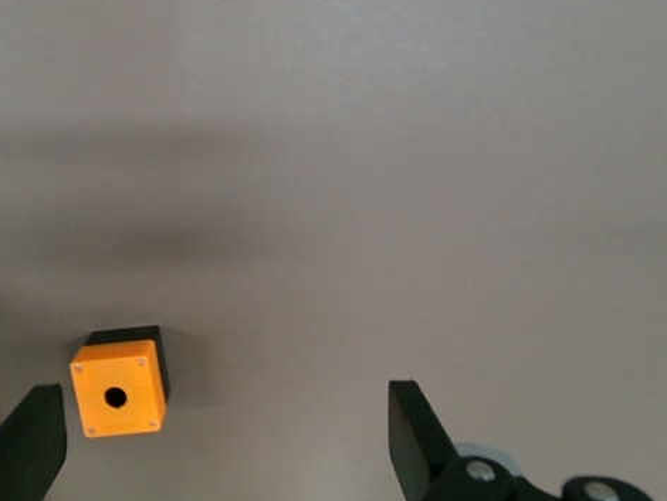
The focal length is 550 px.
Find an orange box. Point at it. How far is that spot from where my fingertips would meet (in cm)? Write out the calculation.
Where the fingertips would meet: pixel (226, 389), depth ≈ 16.4 cm
Orange box: pixel (119, 375), depth ≈ 49.6 cm
Ahead = object depth - fingertip depth = 49.6 - 16.4 = 33.2 cm
Right of the fingertips ≈ -11.9 cm
Down from the fingertips ≈ 10.9 cm
Total distance = √(ahead² + right² + down²) = √(33.2² + (-11.9)² + 10.9²) = 36.9 cm
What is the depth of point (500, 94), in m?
0.502
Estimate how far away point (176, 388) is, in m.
0.569
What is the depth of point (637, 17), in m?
0.486
